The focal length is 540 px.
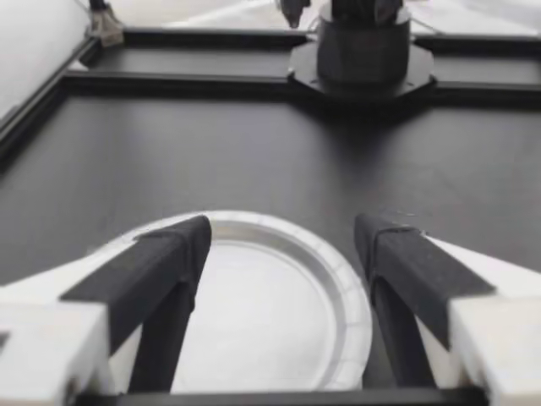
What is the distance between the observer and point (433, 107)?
0.69 metres

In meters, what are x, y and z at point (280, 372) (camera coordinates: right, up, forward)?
(-0.005, -0.124, 0.388)

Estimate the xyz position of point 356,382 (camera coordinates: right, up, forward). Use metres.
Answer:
(0.047, -0.124, 0.366)

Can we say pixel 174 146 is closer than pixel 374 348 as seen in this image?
No

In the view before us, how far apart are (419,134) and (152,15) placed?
55.7cm

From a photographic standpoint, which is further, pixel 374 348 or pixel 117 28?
pixel 117 28

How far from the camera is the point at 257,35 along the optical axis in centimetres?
85.7

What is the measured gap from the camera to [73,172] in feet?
1.95

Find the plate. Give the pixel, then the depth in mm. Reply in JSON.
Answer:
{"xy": [341, 279], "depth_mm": 441}

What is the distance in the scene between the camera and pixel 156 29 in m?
0.88

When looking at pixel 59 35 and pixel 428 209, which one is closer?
pixel 428 209

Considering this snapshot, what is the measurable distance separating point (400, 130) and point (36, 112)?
462 millimetres

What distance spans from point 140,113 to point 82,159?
0.367 feet

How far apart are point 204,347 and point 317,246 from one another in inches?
5.12

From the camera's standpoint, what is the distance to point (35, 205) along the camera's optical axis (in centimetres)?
55.0

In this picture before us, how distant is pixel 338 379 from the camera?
1.211ft

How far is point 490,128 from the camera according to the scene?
643 mm

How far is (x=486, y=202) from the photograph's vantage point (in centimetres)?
53.4
